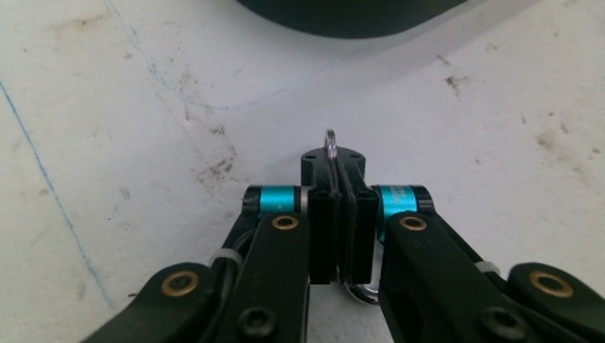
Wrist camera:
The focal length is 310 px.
(1) Range to the spot at (79,317)?
Solution: ~3.7 inches
(2) Next, the distance between the spot at (283,66) and the spot at (79,317).
Solution: ~4.8 inches
(3) Which of the spot at (558,170) and the spot at (258,249) is at the greater distance from the camera?
Solution: the spot at (558,170)
